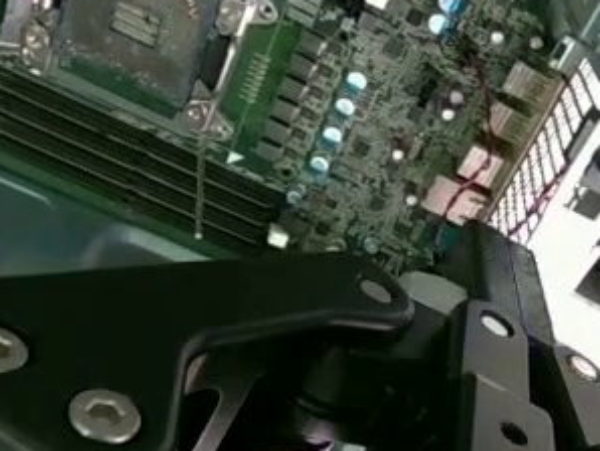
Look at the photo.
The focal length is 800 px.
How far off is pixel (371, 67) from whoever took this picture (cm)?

34.5 cm.

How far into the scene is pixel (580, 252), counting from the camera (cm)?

20.3 cm.

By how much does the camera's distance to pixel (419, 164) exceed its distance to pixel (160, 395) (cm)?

27.9 cm.

